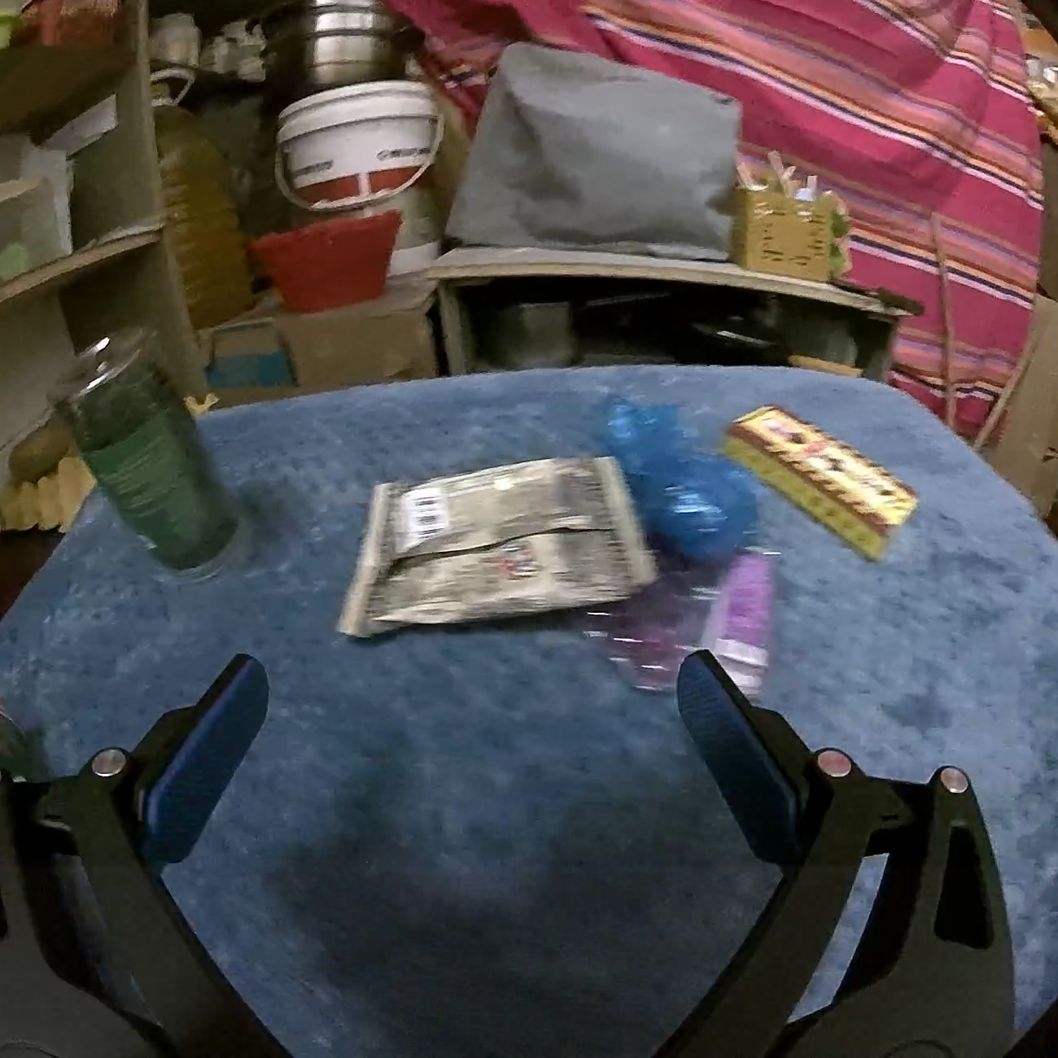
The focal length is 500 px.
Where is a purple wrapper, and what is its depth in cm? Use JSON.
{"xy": [738, 611], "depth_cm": 17.6}
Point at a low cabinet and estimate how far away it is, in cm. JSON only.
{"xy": [665, 317], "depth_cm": 77.0}
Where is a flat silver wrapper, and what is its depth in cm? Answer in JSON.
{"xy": [498, 544], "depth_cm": 20.7}
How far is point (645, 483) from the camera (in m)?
0.207
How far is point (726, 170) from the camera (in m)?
0.544
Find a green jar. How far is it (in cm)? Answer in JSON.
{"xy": [151, 456], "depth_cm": 18.1}
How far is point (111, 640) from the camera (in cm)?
20.0
